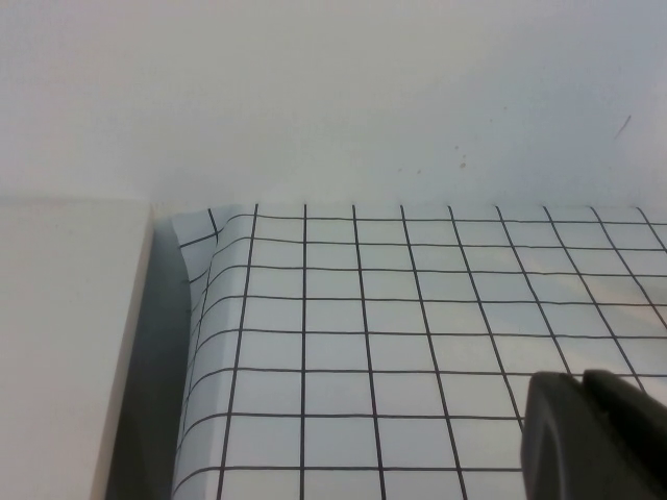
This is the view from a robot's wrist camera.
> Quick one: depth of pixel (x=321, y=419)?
0.44 m.
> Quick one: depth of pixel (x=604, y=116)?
0.63 m.
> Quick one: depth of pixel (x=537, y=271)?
0.59 m.
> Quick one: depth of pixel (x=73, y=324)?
0.51 m.
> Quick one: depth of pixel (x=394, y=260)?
0.60 m.
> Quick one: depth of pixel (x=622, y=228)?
0.66 m.
